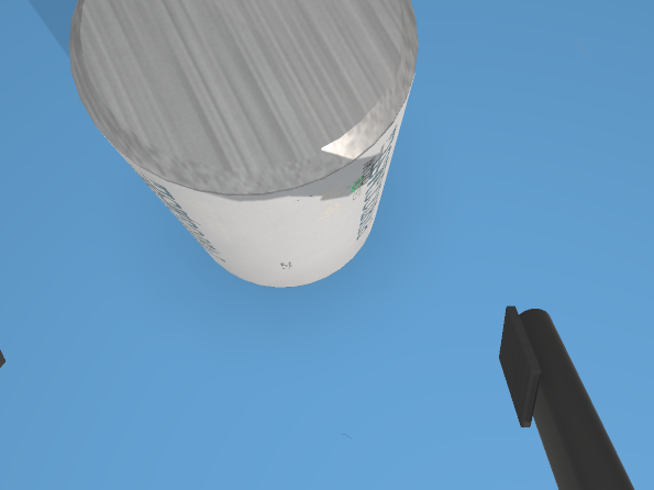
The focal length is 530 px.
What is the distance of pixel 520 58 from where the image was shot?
236 millimetres

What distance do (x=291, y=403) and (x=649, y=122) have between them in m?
0.195

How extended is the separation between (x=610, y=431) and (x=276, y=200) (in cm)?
16.4

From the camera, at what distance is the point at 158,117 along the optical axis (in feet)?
0.350

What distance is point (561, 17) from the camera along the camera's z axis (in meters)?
0.242

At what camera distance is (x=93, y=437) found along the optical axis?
0.642 ft

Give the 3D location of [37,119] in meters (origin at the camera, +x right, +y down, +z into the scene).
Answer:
(-0.118, -0.052, 0.228)

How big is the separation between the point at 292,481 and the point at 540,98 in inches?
7.40

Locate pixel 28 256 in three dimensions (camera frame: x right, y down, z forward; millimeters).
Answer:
(-114, 4, 213)

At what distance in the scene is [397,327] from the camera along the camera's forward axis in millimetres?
205

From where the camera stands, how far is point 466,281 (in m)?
0.210

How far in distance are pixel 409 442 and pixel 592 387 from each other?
74 mm

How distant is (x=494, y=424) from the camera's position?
19.6 cm

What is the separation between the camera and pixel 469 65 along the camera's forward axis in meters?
0.235

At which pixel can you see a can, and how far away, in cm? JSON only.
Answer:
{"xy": [253, 110], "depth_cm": 10.7}
